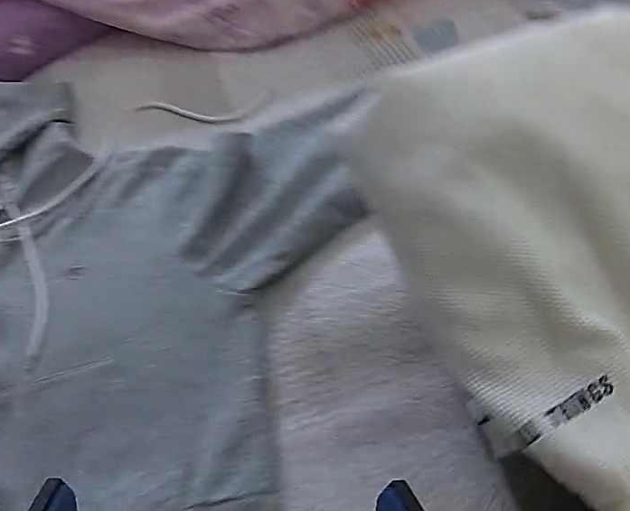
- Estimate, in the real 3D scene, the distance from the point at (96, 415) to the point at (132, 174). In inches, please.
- 8.8 inches
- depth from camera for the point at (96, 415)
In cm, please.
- 34.1 centimeters
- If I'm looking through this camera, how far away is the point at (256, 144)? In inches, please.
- 18.7 inches
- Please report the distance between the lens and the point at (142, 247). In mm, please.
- 420 millimeters
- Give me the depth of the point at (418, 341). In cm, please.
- 34.9 centimeters
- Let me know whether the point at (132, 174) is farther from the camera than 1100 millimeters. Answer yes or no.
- no
